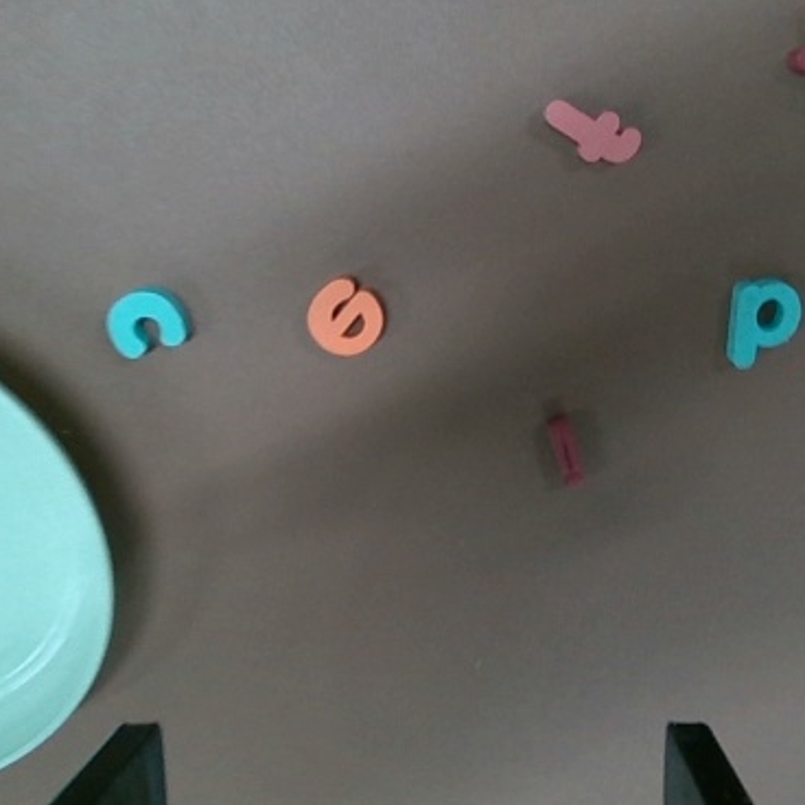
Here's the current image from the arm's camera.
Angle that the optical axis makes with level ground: 70°
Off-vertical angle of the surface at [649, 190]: 90°
